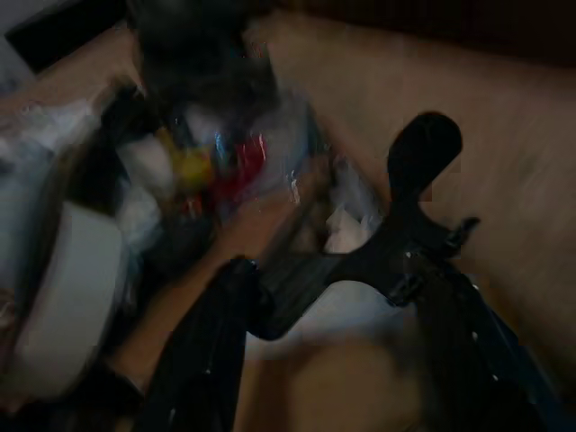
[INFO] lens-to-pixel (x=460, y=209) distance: 19.7 cm
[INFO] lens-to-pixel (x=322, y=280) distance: 11.0 cm
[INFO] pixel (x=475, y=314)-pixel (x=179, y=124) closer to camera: Pixel (x=475, y=314)
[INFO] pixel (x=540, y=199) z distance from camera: 18.9 cm
